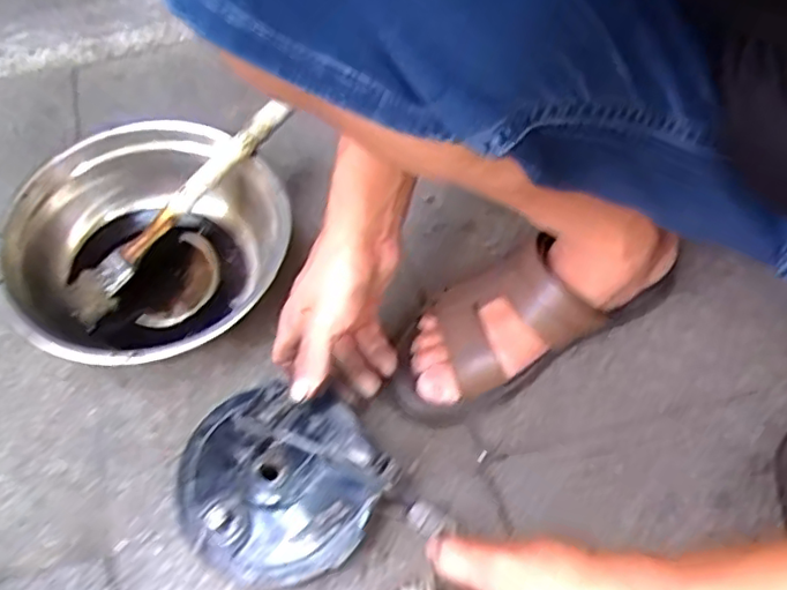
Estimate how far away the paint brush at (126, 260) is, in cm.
61.5
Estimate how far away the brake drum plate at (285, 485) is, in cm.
49.4
